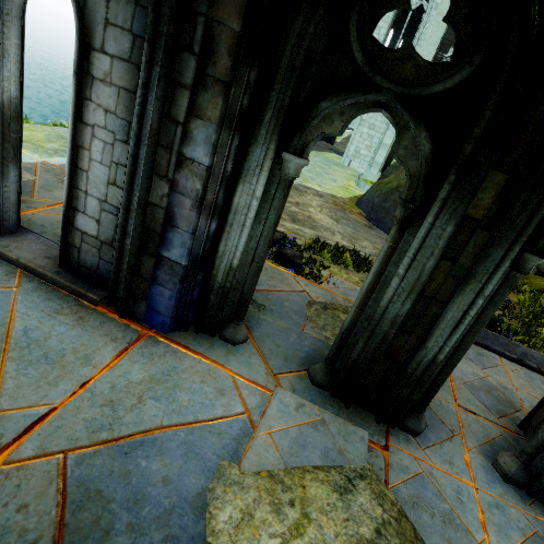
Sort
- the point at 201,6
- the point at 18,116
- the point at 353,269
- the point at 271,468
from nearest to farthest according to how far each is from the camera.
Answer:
the point at 201,6
the point at 271,468
the point at 18,116
the point at 353,269

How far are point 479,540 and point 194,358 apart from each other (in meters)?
3.00

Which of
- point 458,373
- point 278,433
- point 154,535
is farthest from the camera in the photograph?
point 458,373

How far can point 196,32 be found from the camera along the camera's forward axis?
2602 millimetres

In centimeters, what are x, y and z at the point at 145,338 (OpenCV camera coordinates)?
(-131, 68, 376)

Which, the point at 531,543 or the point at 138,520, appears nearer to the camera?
the point at 138,520

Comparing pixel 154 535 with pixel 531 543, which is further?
pixel 531 543

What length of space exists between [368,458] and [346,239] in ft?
24.2

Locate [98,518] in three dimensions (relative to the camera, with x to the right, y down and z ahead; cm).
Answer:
(-108, 155, 233)

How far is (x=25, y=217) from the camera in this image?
16.3ft

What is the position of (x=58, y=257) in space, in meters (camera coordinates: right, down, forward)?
(-2.47, -0.18, 4.21)

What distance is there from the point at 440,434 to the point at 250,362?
2285 millimetres

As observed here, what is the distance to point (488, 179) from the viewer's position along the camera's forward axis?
2.65m

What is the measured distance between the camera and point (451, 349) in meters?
3.35

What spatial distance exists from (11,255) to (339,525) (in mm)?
4149

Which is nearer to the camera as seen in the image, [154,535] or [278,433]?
[154,535]

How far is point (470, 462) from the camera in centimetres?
369

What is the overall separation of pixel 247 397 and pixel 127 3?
3.58 metres

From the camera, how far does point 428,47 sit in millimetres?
17966

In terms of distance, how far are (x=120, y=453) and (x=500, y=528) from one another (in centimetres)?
335

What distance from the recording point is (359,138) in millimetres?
23428

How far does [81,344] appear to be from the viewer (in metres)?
3.44

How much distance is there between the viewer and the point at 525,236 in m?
2.68
